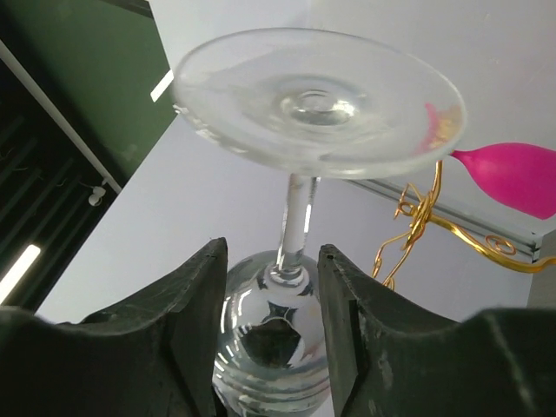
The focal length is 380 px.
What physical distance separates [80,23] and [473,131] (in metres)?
1.573

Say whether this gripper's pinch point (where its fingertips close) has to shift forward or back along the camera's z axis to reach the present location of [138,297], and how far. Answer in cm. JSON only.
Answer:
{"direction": "back", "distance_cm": 5.9}

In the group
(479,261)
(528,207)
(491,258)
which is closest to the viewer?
(491,258)

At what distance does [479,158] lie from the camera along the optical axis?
45.7 cm

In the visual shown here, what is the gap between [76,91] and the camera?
177.9 centimetres

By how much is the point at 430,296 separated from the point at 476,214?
8.83 inches

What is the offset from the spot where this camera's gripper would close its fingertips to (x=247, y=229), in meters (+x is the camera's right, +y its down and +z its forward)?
(-0.070, 0.033, 0.739)

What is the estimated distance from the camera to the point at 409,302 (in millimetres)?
89

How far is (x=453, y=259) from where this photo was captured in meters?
0.863

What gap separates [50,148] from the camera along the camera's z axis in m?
1.826

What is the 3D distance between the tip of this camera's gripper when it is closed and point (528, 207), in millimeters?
417

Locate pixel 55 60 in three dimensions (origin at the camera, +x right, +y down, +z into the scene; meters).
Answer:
(-1.015, -0.675, 1.698)

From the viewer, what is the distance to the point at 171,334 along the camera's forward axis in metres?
0.076

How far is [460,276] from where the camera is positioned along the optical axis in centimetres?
84.7

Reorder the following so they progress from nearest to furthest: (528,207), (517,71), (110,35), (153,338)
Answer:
(153,338) → (528,207) → (517,71) → (110,35)

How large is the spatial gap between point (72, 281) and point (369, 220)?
0.698 meters

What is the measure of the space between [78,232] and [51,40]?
1044mm

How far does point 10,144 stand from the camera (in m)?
1.685

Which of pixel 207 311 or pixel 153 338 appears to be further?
pixel 207 311

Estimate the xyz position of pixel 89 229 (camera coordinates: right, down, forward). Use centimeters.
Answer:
(-112.2, 12.7, 222.0)

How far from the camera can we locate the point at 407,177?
87.4 centimetres

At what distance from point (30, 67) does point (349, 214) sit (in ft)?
5.589

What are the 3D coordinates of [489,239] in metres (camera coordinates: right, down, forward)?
(0.496, 0.072, 0.873)

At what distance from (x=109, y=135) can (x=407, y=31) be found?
1755 mm

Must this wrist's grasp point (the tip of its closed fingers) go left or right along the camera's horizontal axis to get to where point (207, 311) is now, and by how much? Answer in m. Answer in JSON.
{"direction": "left", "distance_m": 0.019}

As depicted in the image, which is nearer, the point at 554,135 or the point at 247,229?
the point at 554,135

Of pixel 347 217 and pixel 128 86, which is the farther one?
pixel 128 86
